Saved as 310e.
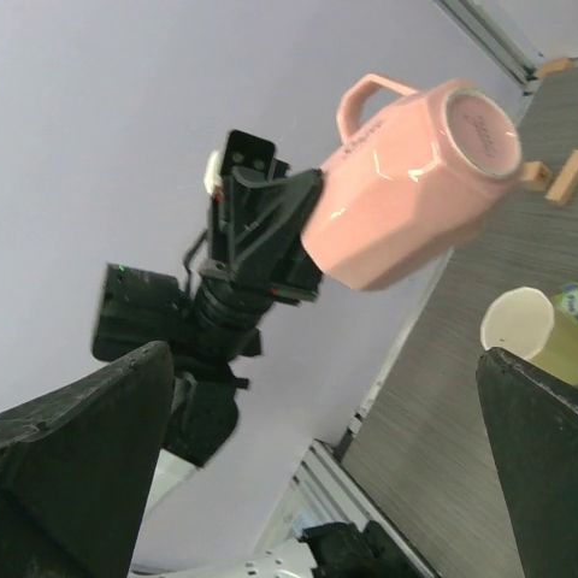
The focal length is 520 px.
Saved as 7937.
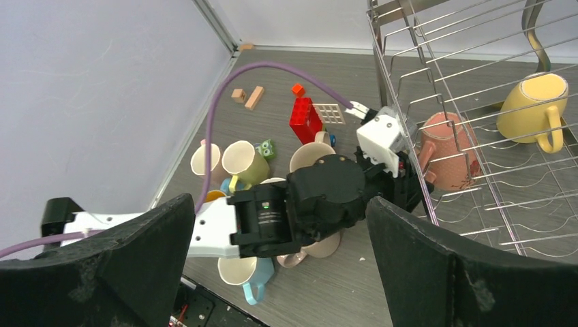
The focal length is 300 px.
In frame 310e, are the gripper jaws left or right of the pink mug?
left
